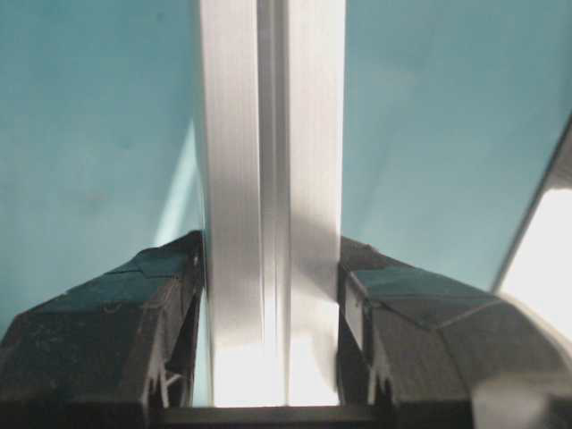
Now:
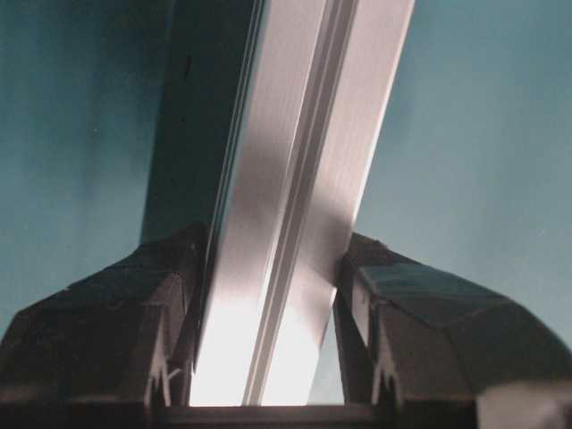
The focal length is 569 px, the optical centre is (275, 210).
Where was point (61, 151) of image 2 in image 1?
[100, 78]
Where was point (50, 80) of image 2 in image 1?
[100, 48]
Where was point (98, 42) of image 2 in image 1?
[121, 35]
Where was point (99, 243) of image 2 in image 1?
[111, 120]
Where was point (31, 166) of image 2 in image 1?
[87, 83]
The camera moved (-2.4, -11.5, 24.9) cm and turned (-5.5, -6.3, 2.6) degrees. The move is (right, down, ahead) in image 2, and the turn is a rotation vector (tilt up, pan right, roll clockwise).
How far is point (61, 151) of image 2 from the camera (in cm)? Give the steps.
Match in image 1: (100, 78)
Lens distortion: small
With the camera's turn undone = (100, 78) rotated by (5.5, 6.3, -2.6) degrees = (156, 30)
Disparity in y = 30 - 151 = -121 px
Pixels from centre = 30 - 210 = -180 px
Depth = (focal length · move down - pixels from centre · move ahead) / disparity = (569 · (-11.5) - (-180) · 24.9) / (-121) = (-6543.5 - (-4482)) / (-121) = -2061.5 / (-121) = 17.0 cm
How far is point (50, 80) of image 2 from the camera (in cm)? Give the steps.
Match in image 1: (100, 48)
Lens distortion: small
With the camera's turn undone = (100, 48) rotated by (5.5, 6.3, -2.6) degrees = (154, -1)
Disparity in x = 154 - 50 = 104 px
Pixels from centre = 154 - 275 = -121 px
Depth = (focal length · move right - pixels from centre · move ahead) / disparity = (569 · (-2.4) - (-121) · 24.9) / 104 = (-1365.6 - (-3012.9)) / 104 = 1647.3 / 104 = 15.8 cm
